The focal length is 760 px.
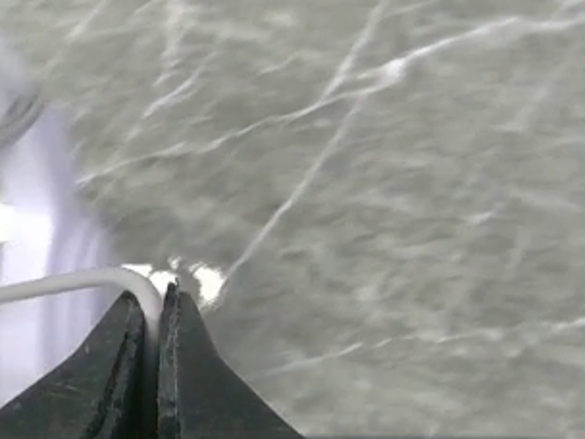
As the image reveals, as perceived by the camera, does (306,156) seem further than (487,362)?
Yes

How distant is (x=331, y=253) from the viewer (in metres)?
0.453

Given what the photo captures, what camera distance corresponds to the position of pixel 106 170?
46.9 centimetres

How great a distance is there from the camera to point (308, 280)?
0.449m

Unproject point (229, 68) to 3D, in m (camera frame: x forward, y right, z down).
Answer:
(0.483, -0.041, -0.097)

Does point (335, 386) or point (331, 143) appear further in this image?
point (331, 143)

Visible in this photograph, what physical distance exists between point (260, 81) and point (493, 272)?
18.0cm

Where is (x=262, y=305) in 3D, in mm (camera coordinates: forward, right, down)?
(446, -18, 50)

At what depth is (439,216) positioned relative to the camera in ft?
1.498

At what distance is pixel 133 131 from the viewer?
18.67 inches

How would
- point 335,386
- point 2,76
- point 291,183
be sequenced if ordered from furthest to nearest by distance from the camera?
point 291,183 → point 335,386 → point 2,76

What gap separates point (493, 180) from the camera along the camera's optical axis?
1.512 feet

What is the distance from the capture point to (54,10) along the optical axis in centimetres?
49.7

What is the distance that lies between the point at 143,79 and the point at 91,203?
88mm

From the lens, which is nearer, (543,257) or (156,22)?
(543,257)

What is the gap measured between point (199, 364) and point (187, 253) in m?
0.356

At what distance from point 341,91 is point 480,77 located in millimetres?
83

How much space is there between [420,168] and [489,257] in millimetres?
64

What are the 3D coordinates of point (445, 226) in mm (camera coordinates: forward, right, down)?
(455, 87, 4)

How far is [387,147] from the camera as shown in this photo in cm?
46.7

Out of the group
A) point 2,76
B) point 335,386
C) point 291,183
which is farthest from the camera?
point 291,183

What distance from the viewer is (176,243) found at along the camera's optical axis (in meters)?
0.456

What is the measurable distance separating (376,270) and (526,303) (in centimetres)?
8.3
